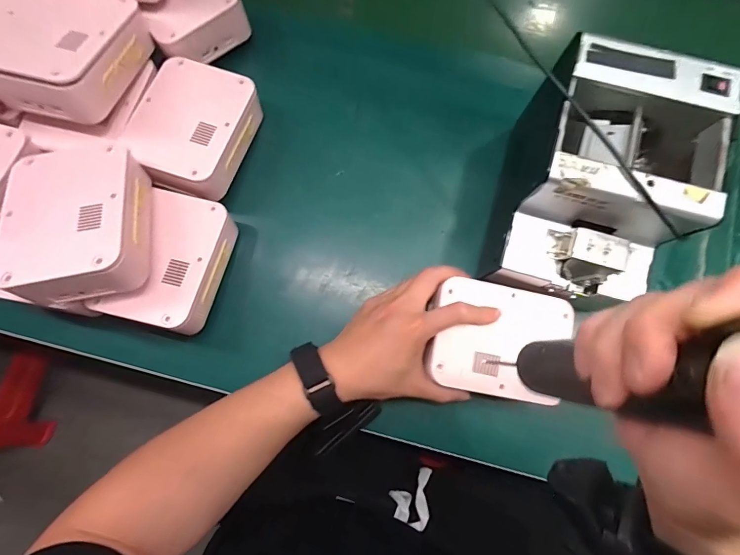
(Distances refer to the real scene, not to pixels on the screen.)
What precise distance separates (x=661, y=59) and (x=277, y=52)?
1.237 ft

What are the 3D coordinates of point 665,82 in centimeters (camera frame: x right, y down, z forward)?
(21.6, -14.3, 28.8)

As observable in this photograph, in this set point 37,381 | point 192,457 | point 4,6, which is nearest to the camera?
point 192,457

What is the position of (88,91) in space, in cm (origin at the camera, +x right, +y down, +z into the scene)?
(-24.7, -16.3, 34.4)

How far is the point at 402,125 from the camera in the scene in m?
0.453

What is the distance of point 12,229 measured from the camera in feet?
1.041

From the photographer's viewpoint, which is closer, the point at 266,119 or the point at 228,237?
the point at 228,237

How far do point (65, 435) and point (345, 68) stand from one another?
53.66 inches

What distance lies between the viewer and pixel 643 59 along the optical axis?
289 millimetres

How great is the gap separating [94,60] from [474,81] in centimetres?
49.2

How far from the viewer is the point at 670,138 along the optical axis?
323 mm

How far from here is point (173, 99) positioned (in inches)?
15.47

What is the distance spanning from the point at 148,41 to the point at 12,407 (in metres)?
1.002

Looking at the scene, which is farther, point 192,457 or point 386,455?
point 386,455

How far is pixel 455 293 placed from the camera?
357 mm

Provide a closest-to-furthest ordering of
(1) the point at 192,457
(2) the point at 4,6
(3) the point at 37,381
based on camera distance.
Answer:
(1) the point at 192,457 → (2) the point at 4,6 → (3) the point at 37,381

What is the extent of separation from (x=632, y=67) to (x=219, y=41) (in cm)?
39.5

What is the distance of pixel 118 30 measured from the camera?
35.8 centimetres

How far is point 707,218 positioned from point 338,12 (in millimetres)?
448

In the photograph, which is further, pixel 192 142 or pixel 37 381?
pixel 37 381

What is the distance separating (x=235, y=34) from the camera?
1.426ft

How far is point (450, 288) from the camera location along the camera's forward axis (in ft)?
1.169

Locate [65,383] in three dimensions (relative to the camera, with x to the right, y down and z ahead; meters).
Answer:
(-0.781, 0.273, 1.008)
